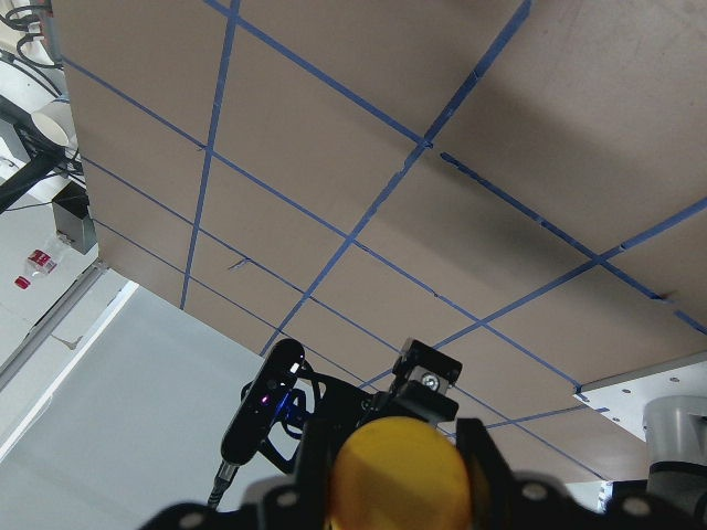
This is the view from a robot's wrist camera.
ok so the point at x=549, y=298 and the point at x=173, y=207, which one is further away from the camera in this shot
The point at x=173, y=207
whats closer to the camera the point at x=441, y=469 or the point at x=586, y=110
The point at x=441, y=469
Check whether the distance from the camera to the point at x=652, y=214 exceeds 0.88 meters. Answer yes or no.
No
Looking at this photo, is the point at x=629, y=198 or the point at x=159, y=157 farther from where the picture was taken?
The point at x=159, y=157
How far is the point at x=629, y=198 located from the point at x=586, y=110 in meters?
0.109 meters
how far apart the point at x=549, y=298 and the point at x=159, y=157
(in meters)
0.611 meters
